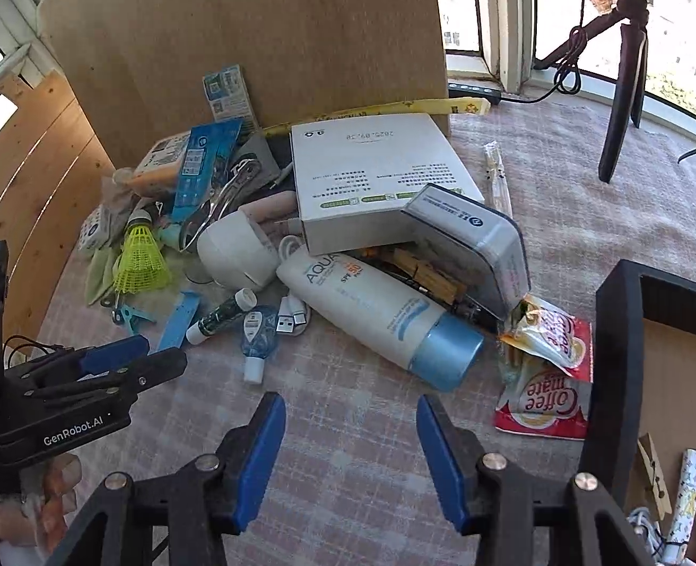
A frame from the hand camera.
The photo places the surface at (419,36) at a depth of 8.3 inches.
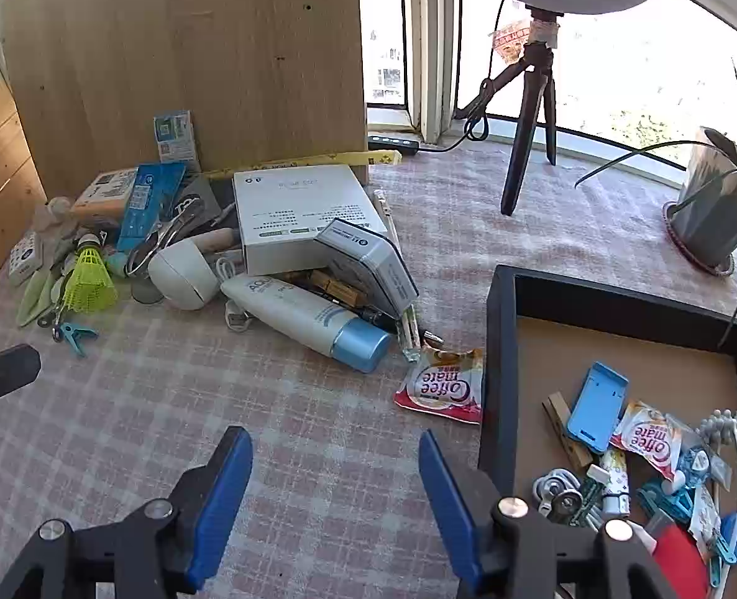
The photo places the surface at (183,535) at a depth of 2.4 inches.
